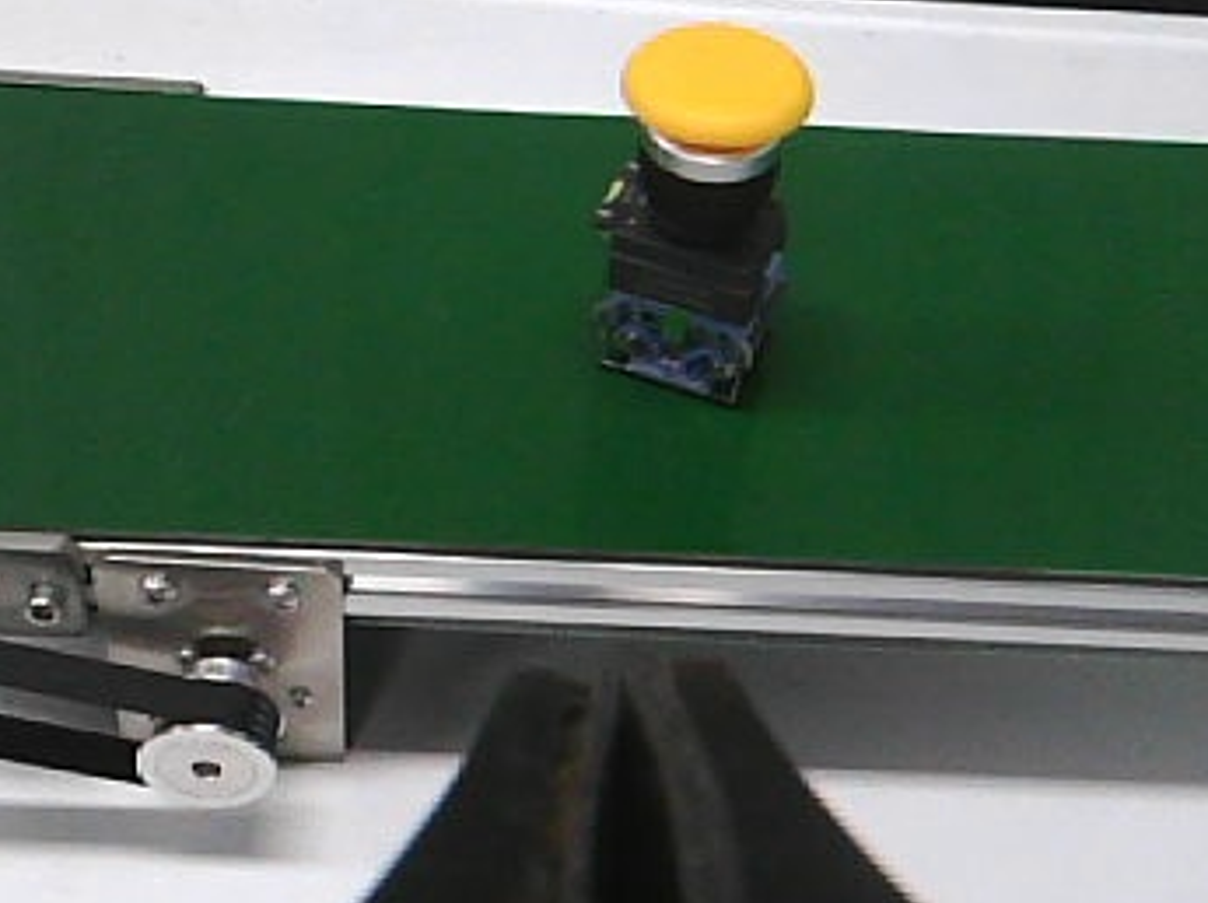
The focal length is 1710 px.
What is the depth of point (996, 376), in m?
0.387
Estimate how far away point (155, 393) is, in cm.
36.8
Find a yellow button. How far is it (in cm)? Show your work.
Location: (709, 85)
Edges: (625, 85), (810, 85)
Span in pixels = 810 - 625 = 185 px
True span ≈ 3.6 cm
Depth = focal length · true span / span in pixels = 1710 · 3.6 / 185 = 33.3 cm
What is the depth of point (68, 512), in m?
0.343
